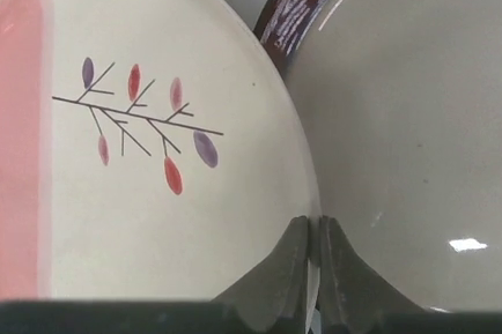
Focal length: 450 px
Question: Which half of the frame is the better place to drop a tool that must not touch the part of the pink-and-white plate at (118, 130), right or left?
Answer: Right

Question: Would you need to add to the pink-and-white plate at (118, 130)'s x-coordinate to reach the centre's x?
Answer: Yes

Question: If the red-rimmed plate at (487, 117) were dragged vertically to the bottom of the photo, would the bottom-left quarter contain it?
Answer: No

